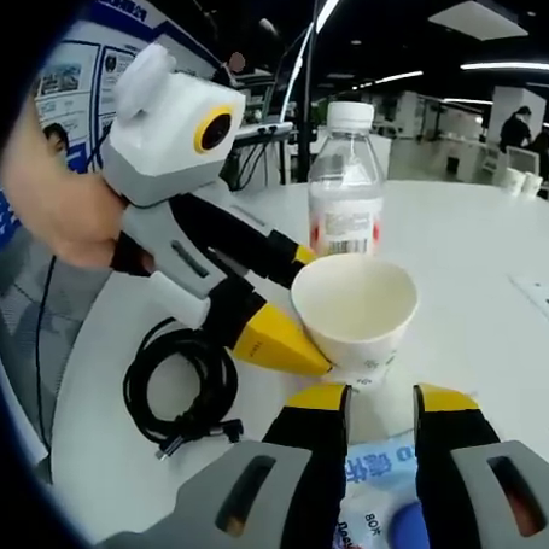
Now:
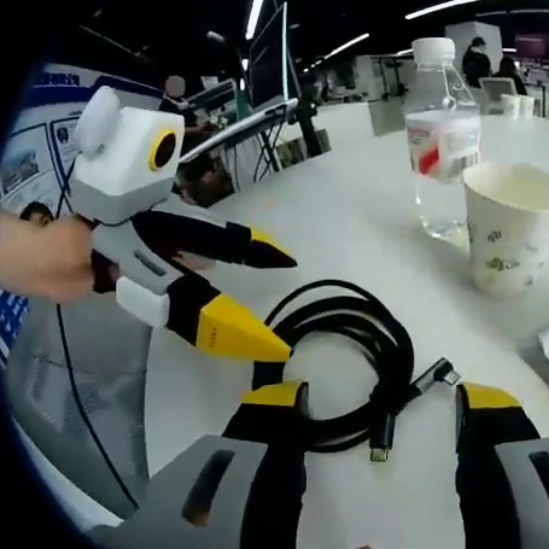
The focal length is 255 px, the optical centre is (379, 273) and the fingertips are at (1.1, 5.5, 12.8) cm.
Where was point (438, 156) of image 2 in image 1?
[318, 234]
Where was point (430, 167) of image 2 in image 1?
[315, 242]
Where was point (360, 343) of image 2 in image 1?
[195, 369]
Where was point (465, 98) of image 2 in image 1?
[363, 177]
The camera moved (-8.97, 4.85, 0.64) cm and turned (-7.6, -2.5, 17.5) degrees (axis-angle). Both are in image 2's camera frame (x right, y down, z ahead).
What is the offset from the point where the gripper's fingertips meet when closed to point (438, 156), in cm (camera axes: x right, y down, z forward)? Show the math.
In image 1: (318, 234)
Lens distortion: significant, but it mostly cancels in the depth
With the camera's turn undone = (318, 234) rotated by (7.6, 2.5, -17.5) degrees = (314, 219)
Parallax in x = 314 - 438 = -124 px
Pixels from centre = 314 - 379 = -65 px
Depth = (focal length * move right - pixels from centre * move ahead) / parallax = (255 * (-8.97) - (-65) * 0.64) / (-124) = (-2287.35 - (-41.6)) / (-124) = -2245.75 / (-124) = 18.1 cm
Right of the camera ~ 4.7 cm
Down from the camera ~ -9.2 cm
From the fingertips = (right, down, depth) - fingertips = (4.7, -9.2, 18.1) - (1.1, 5.5, 12.8) = (3.6, -14.7, 5.3) cm
Is that point where the fingertips would close? no
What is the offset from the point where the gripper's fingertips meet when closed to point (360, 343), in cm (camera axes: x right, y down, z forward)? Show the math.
In image 1: (195, 369)
Lens distortion: too large to triangulate
Estimated depth ~ 15.6 cm
Right of the camera = (x - centre x) * depth / focal length = (360 - 379) * 15.6 / 255 = -1.2 cm
Down from the camera = (y - centre y) * depth / focal length = (343 - 273) * 15.6 / 255 = 4.3 cm
From the fingertips = (right, down, depth) - fingertips = (-1.2, 4.3, 15.6) - (1.1, 5.5, 12.8) = (-2.3, -1.2, 2.8) cm
Is that point where the fingertips would close? no
